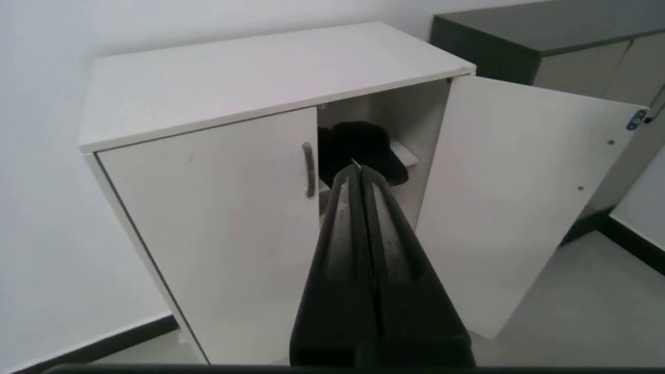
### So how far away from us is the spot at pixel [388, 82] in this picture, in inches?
Maybe 18.8 inches.

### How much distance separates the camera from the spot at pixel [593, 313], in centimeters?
It's about 116.4 centimeters away.

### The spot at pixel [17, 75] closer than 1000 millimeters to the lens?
yes

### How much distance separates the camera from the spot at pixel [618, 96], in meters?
The spot at pixel [618, 96] sits about 0.794 meters away.

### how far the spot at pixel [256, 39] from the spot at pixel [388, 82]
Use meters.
Close to 0.301 meters.

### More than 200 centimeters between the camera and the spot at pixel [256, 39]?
no

